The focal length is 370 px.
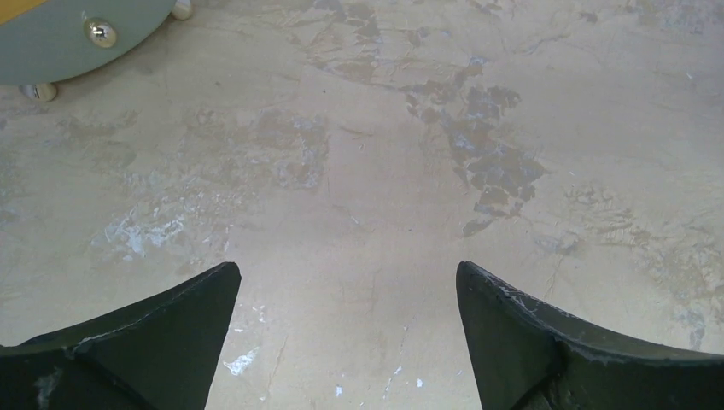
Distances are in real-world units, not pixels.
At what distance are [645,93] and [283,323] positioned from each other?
46.9 centimetres

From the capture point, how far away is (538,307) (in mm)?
96

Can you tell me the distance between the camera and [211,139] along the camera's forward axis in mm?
358

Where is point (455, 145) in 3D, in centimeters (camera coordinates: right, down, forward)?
(9.2, -6.6, 38.1)

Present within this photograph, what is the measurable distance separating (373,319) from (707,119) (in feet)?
1.457

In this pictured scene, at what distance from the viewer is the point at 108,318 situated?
88mm

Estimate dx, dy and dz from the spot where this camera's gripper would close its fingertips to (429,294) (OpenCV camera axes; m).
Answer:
(0.065, 0.056, 0.195)

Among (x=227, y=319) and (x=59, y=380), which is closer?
(x=59, y=380)

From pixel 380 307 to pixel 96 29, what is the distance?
34.1 centimetres

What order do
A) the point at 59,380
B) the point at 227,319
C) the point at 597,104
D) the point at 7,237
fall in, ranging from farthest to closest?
the point at 597,104
the point at 7,237
the point at 227,319
the point at 59,380

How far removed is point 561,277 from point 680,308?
0.127 metres

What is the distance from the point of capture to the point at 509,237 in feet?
1.193

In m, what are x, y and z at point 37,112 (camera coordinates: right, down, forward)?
(-0.314, -0.092, 0.347)

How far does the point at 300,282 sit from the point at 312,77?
0.689 ft

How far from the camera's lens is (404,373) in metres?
0.326

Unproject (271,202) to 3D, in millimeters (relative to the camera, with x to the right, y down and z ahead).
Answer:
(-91, -7, 349)

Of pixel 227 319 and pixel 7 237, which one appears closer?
pixel 227 319

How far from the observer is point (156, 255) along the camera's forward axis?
328mm

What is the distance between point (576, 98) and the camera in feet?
1.340

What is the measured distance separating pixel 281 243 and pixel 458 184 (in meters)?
0.183

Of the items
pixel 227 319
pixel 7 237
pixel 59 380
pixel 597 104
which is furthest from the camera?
pixel 597 104

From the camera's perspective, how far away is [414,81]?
15.50 inches

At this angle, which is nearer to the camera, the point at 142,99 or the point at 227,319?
the point at 227,319

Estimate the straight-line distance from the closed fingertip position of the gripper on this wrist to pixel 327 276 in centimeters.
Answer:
19.6

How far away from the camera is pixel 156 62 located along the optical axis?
0.371 meters

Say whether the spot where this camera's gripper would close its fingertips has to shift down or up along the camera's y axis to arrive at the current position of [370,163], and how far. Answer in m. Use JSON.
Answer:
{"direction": "up", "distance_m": 0.069}

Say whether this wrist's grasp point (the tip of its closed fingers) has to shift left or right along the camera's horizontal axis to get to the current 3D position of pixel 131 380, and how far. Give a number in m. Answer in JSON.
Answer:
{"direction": "left", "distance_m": 0.044}
